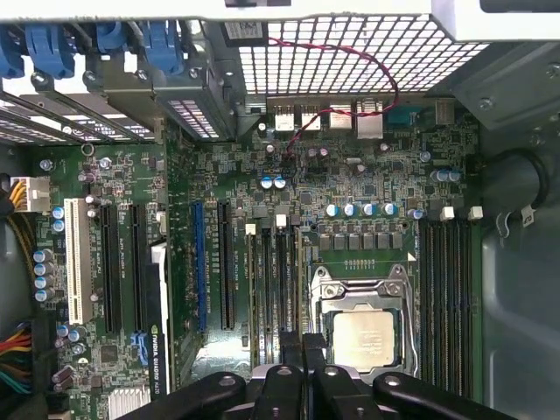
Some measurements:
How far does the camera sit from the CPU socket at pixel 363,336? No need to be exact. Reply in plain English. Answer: That's 24 cm.
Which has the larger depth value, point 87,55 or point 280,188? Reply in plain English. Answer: The farther one is point 280,188.
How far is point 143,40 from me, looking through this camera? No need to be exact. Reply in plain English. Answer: Approximately 12 cm.
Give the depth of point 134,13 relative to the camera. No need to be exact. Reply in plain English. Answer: Estimated at 10 cm.
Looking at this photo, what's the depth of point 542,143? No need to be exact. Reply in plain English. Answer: 19 cm, roughly.
